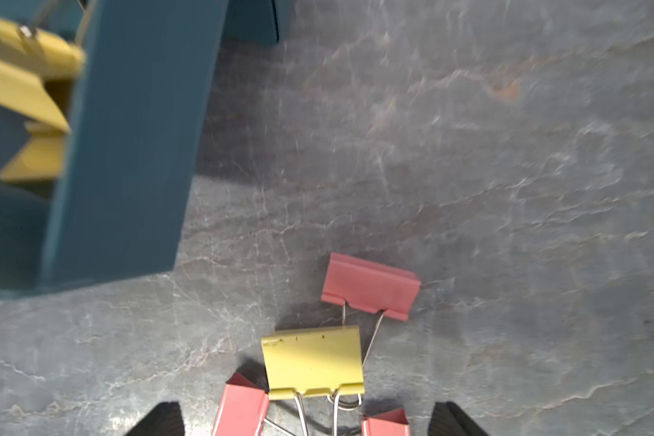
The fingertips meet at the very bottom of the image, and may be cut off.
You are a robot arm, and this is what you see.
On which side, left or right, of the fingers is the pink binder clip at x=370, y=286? right
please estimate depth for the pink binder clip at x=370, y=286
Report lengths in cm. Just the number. 17.5
